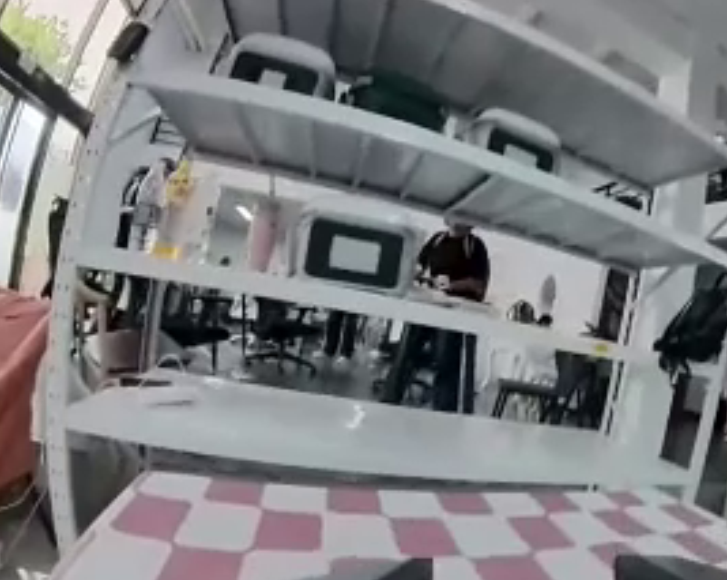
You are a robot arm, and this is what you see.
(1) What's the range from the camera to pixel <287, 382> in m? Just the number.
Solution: 3.85
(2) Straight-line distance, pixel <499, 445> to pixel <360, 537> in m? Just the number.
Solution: 1.01
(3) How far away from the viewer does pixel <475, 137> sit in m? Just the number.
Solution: 1.23
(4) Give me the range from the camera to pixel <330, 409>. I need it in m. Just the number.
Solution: 1.42
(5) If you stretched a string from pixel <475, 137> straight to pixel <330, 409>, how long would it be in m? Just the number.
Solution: 1.00
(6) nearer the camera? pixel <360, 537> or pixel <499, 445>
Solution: pixel <360, 537>
